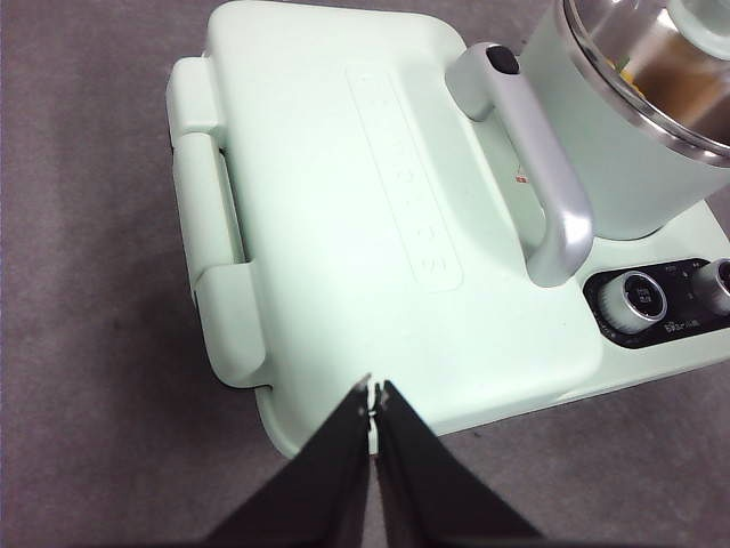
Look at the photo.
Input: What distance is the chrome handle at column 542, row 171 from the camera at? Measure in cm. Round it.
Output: I'd estimate 25 centimetres.
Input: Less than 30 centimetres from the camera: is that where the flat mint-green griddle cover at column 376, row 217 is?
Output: yes
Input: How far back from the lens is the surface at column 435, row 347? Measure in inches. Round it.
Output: The camera is 9 inches from the surface at column 435, row 347.
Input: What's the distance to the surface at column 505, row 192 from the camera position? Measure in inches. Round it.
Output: Maybe 11 inches.
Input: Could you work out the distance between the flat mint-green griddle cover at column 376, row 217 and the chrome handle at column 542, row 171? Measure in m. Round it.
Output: It's about 0.08 metres.
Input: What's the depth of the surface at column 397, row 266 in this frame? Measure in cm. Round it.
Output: About 24 centimetres from the camera.
